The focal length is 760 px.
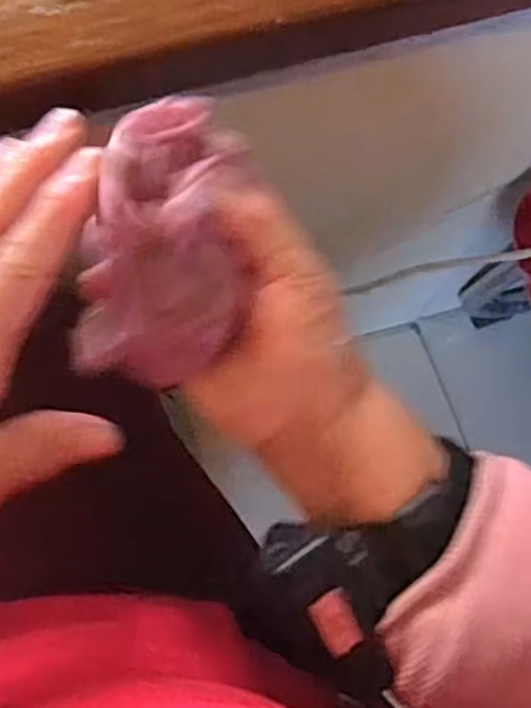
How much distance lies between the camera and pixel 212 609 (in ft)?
1.334

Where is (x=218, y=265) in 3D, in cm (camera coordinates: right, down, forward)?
(-2.0, -3.8, 31.6)

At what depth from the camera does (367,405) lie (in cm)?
33.8

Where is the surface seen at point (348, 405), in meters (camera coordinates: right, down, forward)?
(0.034, 0.019, 0.333)

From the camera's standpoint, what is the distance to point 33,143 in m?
0.276

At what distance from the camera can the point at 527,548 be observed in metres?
0.323

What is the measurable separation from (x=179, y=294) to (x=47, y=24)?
152 millimetres

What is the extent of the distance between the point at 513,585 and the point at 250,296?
148 mm

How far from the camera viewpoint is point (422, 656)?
32.9cm

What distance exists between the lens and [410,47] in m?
0.402

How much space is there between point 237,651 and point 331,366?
151 mm

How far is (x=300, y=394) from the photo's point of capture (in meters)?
0.335

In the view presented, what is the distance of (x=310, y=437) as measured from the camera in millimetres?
336

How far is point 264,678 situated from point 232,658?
17mm

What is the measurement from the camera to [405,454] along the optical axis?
33.4 centimetres

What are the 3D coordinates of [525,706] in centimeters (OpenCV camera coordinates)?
(9.5, 12.7, 32.1)

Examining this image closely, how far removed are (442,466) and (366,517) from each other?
0.140 ft
